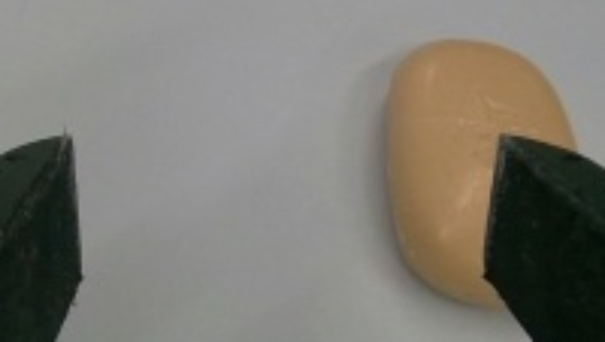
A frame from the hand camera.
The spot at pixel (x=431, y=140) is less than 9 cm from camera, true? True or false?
False.
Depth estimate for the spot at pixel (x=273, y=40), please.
23.9 cm.
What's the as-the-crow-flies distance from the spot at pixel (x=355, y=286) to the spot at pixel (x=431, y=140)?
4.7 cm.
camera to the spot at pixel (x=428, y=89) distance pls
20.7 cm.
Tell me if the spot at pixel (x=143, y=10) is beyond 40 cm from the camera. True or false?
False.
